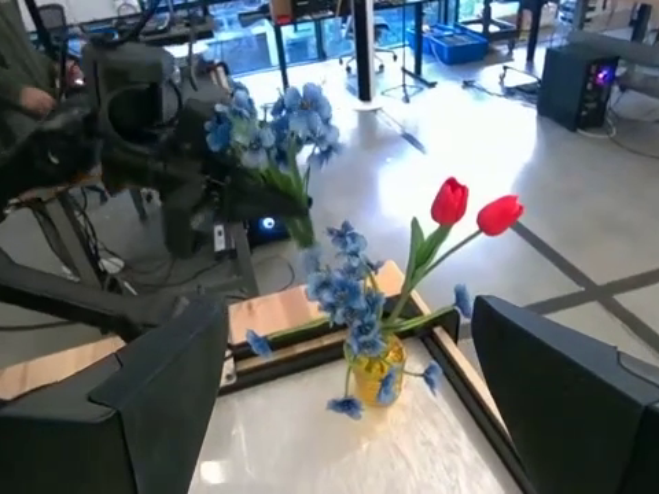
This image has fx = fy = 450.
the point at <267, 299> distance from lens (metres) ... 0.8
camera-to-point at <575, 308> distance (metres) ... 1.9
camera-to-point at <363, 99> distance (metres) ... 4.2
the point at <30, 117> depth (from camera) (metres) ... 1.5
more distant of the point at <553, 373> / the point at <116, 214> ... point at <116, 214>
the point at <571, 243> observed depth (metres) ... 2.2
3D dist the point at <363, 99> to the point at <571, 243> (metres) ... 2.6
